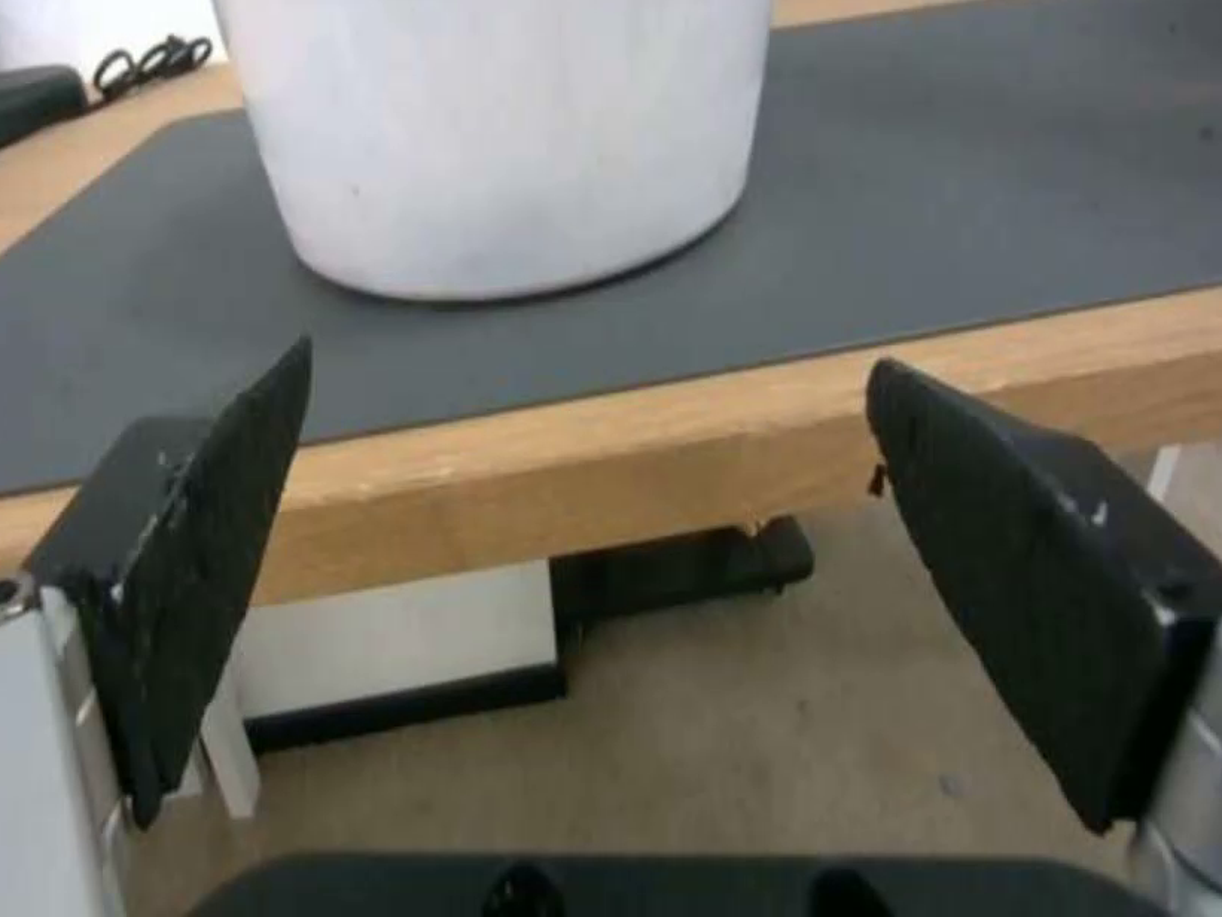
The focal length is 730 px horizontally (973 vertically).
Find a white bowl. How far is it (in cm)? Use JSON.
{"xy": [499, 81], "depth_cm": 21.5}
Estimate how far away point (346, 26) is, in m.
0.209
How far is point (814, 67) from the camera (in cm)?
45.8
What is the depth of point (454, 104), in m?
0.217
